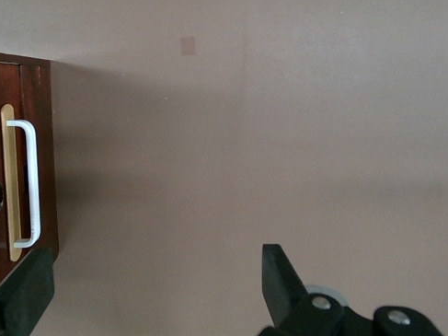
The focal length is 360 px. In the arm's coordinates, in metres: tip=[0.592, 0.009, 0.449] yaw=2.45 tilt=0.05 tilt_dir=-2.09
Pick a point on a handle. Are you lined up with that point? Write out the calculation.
Handle: pixel (34, 185)
Spot straight below the gripper: (175, 119)
Error right in the picture: about -0.182 m
Error up in the picture: about -0.066 m
Picture right, in the arm's axes = (cos(yaw), sin(yaw)) = (cos(2.45), sin(2.45)) = (-0.770, 0.638)
Picture up, in the arm's axes = (-sin(yaw), cos(yaw)) = (-0.638, -0.770)
Move = error right * picture right + error up * picture up = -0.182 * (-0.770, 0.638) + (-0.066) * (-0.638, -0.770) = (0.182, -0.065) m
Goal = tip + move = (0.592, 0.009) + (0.182, -0.065) = (0.774, -0.056) m
Distance to move = sqrt(0.182^2 + (-0.065)^2) = 0.193 m
Lined up (within 0.02 m)? 0.193 >= 0.02, so no
